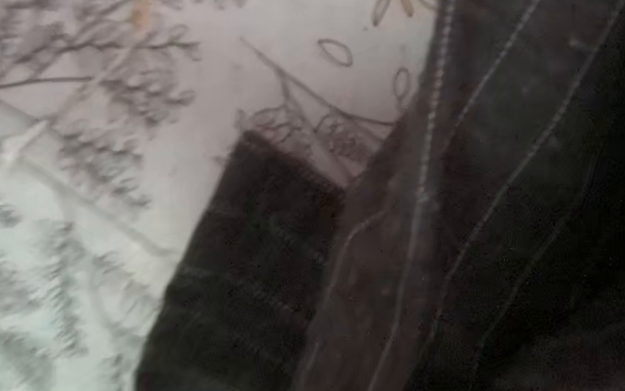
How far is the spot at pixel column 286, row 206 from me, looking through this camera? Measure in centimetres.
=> 9.8
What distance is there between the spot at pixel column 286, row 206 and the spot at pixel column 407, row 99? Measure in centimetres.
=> 2.8
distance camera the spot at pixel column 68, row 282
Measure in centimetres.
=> 10.7
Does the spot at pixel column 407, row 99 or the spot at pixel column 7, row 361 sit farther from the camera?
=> spot at pixel column 7, row 361
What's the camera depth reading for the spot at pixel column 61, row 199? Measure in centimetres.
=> 10.3
